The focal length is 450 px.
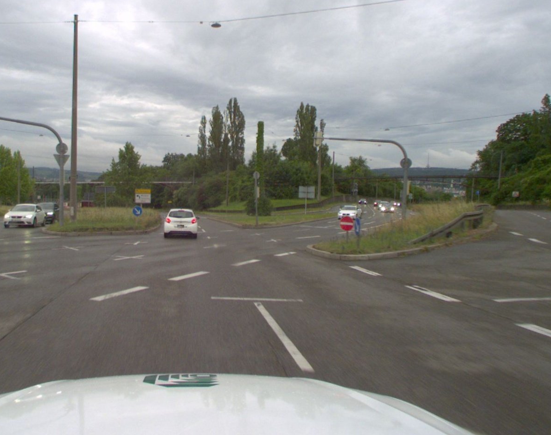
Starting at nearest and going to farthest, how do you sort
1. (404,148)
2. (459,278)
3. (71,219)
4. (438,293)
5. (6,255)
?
(438,293)
(459,278)
(6,255)
(71,219)
(404,148)

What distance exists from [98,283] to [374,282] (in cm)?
566

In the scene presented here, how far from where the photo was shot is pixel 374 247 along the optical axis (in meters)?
15.6

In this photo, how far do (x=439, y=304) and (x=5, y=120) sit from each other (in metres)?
20.5

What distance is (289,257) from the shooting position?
14831 mm

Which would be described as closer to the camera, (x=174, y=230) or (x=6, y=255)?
(x=6, y=255)

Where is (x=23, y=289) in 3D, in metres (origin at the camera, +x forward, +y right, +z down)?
(7.39, -4.57, 1.31)

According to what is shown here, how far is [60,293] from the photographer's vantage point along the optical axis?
7278mm

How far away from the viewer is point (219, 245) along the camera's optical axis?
18447 mm

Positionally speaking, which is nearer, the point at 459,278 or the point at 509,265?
the point at 459,278

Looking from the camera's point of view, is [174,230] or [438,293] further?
[174,230]

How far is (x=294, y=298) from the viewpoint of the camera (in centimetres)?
804

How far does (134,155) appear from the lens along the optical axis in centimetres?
6254

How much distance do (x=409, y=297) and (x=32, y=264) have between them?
28.1 ft

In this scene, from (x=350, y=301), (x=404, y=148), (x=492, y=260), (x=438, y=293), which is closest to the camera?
(x=350, y=301)

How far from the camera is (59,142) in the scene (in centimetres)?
2096

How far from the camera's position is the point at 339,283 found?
979cm

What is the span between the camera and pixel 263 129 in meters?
56.7

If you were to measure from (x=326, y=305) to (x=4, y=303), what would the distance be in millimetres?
5003

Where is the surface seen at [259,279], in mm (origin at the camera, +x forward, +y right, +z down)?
(9948, -454, 1328)

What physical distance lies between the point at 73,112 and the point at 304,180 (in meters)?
60.5

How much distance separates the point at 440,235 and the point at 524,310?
10.3 m

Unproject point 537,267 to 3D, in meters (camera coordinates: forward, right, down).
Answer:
(12.42, 5.93, 1.15)
